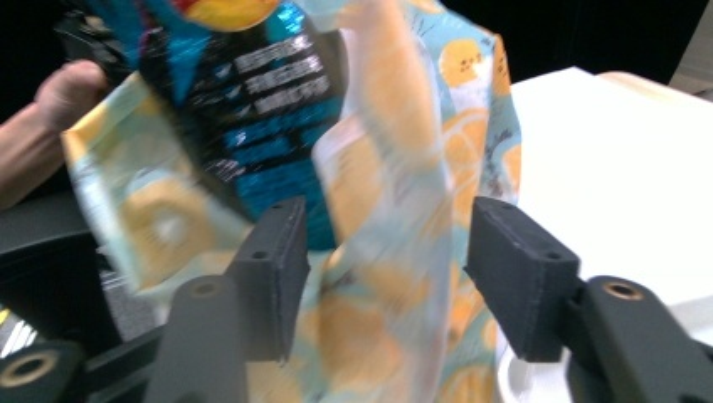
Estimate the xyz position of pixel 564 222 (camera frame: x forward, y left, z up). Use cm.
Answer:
(30.3, -17.4, -1.8)

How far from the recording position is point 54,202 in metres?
0.35

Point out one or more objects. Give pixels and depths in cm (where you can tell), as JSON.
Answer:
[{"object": "packet", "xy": [253, 93], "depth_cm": 14.1}, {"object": "bag", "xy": [379, 193]}]

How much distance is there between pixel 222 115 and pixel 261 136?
0.02 metres

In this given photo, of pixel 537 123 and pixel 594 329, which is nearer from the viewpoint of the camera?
pixel 594 329

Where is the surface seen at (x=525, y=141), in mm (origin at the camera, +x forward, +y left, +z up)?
(402, -187, 65)

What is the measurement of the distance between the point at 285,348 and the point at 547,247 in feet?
0.19

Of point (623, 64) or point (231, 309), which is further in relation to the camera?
point (623, 64)

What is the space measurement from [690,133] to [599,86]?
0.13 meters

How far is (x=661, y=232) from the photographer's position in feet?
0.92

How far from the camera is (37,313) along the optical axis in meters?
0.35

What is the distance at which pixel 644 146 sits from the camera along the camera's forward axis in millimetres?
365

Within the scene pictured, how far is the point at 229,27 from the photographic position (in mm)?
133

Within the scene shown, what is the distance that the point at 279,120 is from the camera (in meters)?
0.14

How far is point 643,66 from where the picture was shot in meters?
1.12

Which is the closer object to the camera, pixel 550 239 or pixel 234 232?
pixel 550 239

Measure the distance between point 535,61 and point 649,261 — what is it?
54.13 inches

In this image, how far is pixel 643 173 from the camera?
13.21 inches
